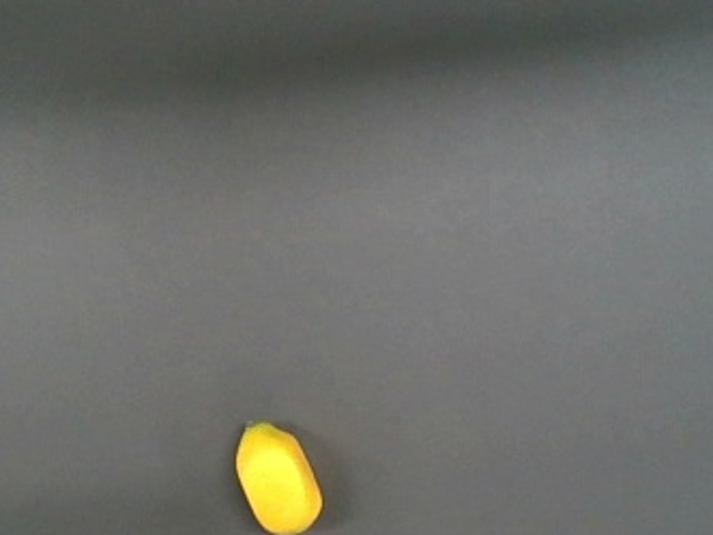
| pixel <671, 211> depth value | 57.7 centimetres |
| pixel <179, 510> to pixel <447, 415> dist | 19.9 centimetres |
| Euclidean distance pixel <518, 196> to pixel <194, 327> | 23.6 centimetres |
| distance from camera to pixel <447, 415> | 58.2 centimetres |
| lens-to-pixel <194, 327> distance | 58.1 centimetres |
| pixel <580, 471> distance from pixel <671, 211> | 18.3 centimetres |
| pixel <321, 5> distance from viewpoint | 57.3 centimetres |
